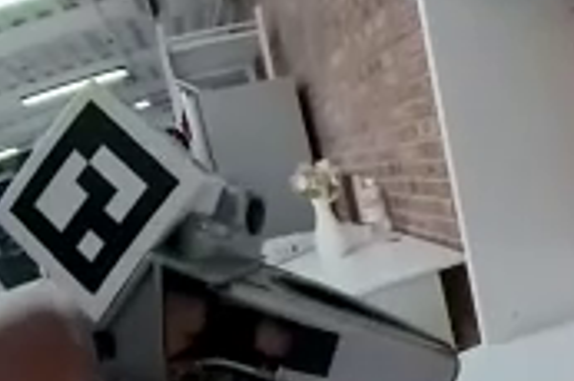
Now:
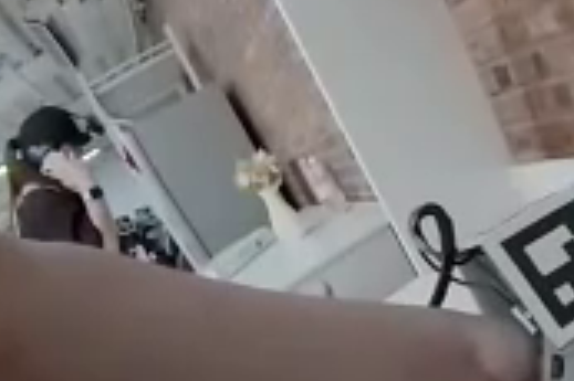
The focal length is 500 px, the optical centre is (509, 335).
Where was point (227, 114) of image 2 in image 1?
[293, 110]
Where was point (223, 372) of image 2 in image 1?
moved
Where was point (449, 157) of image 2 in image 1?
[543, 228]
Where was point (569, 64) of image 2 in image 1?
out of view
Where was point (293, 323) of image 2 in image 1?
moved
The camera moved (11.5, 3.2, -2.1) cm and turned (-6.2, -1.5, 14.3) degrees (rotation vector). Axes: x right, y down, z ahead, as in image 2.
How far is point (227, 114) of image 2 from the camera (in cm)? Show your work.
In image 1: (293, 110)
Lens distortion: too large to triangulate
Depth by eye ≈ 214.3 cm
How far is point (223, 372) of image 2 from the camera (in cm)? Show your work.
In image 1: it moved, so can't triangulate
Depth by eye ≈ 20.6 cm
